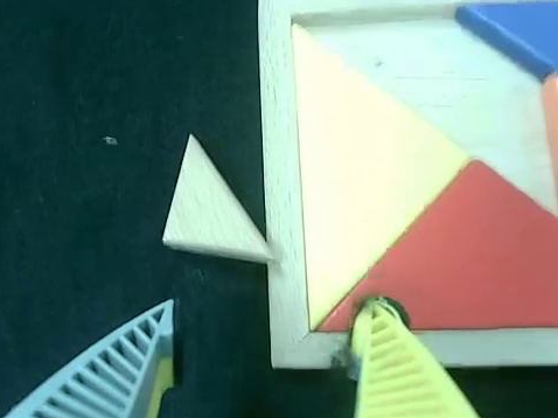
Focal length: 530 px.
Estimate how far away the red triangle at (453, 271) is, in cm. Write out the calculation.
Physical size ≈ 4.1 cm
Edges: (452, 180), (455, 328)
Apparent size = sqrt((455 - 452)^2 + (328 - 180)^2) = 148 px
Depth = focal length * physical size / apparent size = 530 * 4.1 / 148 = 14.7 cm
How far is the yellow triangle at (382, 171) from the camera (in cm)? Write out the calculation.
Physical size ≈ 4.5 cm
Edges: (301, 176), (461, 167)
Apparent size = sqrt((461 - 301)^2 + (176 - 167)^2) = 160 px
Depth = focal length * physical size / apparent size = 530 * 4.5 / 160 = 14.9 cm
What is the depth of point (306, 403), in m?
0.143
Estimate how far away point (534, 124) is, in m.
0.157
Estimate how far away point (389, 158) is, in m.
0.155
